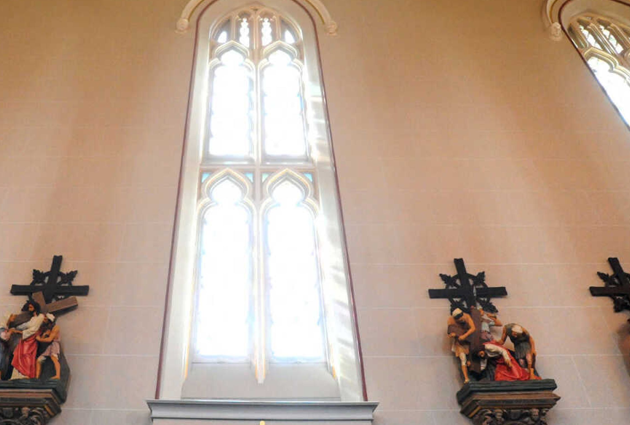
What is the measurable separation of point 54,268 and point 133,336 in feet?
2.82

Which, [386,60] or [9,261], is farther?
[386,60]

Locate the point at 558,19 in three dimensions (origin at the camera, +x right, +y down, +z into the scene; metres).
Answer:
(2.83, -2.27, 7.81)

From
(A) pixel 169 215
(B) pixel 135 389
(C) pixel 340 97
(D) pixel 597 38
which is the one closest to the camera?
(B) pixel 135 389

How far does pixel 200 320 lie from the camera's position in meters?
4.81

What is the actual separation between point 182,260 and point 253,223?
697mm

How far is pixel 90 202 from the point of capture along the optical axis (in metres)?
5.31

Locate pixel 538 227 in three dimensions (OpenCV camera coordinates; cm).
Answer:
(182, 11, 562)

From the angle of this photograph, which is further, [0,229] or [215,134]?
[215,134]

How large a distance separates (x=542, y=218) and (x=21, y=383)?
422 cm

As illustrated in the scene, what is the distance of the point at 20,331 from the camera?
4.31 metres

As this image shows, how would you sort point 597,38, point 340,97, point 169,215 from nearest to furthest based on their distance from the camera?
1. point 169,215
2. point 340,97
3. point 597,38

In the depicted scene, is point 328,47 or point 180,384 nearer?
point 180,384

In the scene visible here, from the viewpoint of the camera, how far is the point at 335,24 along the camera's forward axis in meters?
7.20

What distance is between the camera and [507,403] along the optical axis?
4326mm

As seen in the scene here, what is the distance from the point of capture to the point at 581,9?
8.15 m

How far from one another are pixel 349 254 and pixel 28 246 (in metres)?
2.55

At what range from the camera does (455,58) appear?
7080 mm

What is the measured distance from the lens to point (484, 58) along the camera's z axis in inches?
281

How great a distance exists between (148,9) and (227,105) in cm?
182

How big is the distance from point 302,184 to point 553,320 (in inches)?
87.1

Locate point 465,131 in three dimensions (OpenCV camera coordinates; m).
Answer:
(1.42, -0.78, 6.31)

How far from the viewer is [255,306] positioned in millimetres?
4855
